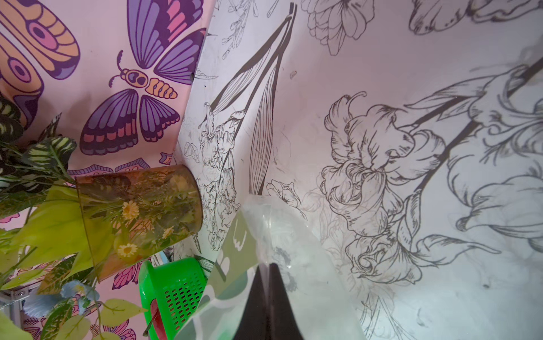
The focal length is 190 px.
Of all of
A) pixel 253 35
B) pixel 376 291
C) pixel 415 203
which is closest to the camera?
pixel 415 203

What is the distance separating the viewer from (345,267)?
17.5 centimetres

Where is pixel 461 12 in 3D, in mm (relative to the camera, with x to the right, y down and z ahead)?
(105, -77, 102)

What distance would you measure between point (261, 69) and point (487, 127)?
18.2 cm

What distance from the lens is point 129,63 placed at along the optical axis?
286mm

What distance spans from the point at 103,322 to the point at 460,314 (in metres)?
0.418

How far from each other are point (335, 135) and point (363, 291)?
0.129m

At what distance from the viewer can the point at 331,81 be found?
0.514ft

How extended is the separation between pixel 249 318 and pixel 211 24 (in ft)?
1.011

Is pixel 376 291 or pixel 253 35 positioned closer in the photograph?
pixel 376 291

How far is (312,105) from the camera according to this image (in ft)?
0.566

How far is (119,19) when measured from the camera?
0.792ft

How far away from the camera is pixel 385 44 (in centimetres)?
12.8

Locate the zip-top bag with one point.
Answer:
[282, 229]

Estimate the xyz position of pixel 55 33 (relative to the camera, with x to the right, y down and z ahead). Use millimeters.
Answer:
(-248, -146, 223)

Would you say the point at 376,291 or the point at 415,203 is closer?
the point at 415,203

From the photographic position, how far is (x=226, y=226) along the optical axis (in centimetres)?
31.8

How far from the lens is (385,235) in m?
0.147
